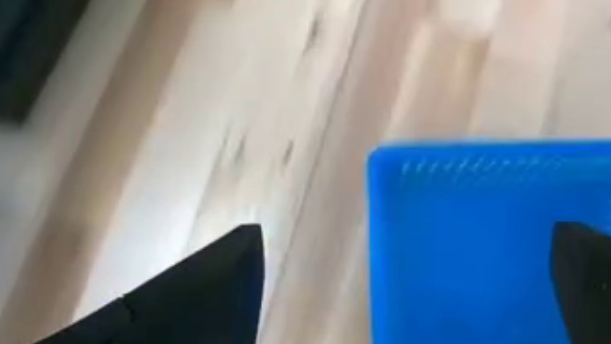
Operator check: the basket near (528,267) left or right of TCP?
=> right
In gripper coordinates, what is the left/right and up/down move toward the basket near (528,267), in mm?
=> right: 87 mm; down: 118 mm
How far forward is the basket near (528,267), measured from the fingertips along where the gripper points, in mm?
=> 187 mm
